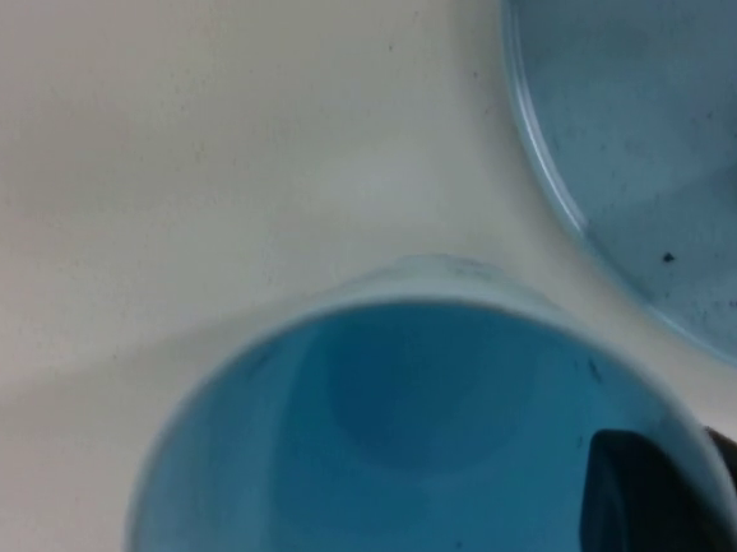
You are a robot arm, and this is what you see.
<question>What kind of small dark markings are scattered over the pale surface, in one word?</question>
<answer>Specks</answer>
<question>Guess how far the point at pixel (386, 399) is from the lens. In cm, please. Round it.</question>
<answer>20</answer>
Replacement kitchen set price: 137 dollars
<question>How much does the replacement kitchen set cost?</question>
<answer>137 dollars</answer>
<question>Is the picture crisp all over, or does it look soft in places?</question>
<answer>It looks soft in places, especially along the blurred rim of the nearest round object.</answer>
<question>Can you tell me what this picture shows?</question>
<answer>It shows a close view down into a blue, round, cup-like object, with part of another round blue-grey item at the upper right, on a pale speckled surface.</answer>
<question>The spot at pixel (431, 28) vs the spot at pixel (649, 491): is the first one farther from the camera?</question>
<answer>Yes.</answer>
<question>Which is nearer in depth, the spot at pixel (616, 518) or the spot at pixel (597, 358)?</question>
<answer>spot at pixel (616, 518)</answer>
